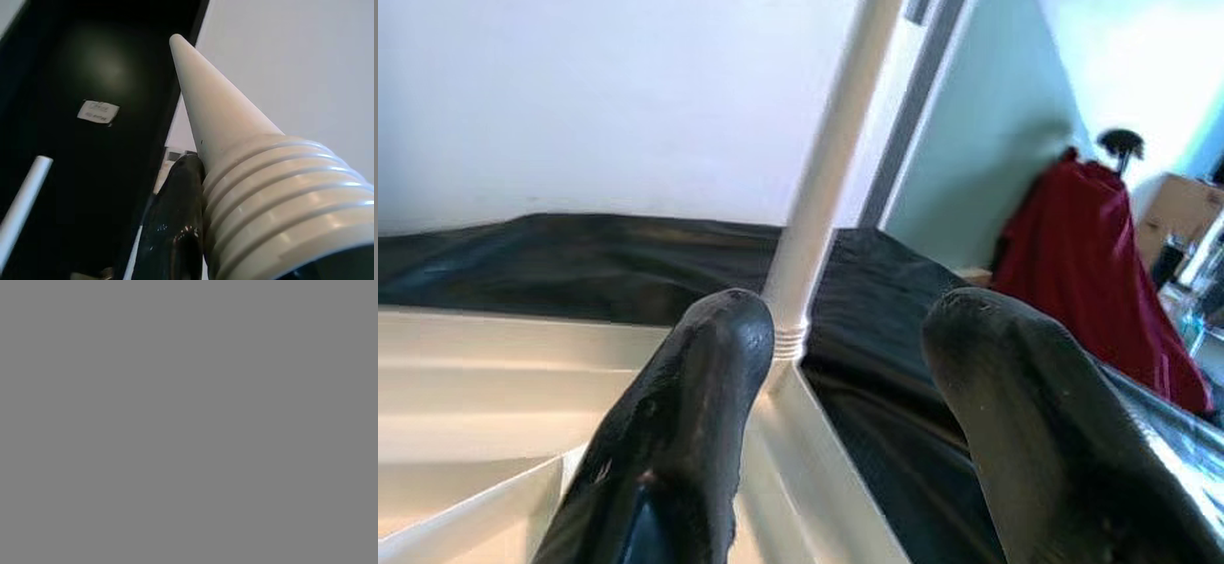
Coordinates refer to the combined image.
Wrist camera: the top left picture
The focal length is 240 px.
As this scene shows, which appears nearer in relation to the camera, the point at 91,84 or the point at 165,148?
the point at 165,148

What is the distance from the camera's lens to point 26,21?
38.84 inches

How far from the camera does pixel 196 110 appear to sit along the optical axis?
0.100m

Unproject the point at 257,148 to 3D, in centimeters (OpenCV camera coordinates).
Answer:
(1.9, 0.3, 6.6)

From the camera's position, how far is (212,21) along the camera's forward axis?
2.736ft

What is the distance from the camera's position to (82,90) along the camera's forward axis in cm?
90.3

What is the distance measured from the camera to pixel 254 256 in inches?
2.39

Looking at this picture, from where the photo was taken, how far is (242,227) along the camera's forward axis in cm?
6.5

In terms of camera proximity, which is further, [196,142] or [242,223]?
[196,142]

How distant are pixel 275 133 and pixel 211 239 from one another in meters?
0.037

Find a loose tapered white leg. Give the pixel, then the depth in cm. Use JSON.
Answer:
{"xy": [234, 140], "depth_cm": 7.7}

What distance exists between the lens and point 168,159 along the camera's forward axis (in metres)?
0.638

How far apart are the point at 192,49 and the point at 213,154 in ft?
0.257

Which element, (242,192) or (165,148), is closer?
(242,192)

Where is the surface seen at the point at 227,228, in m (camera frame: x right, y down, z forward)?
(0.011, 0.025, 0.065)

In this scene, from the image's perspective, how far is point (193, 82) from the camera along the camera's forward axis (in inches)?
4.33

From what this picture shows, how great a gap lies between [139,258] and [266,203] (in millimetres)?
37
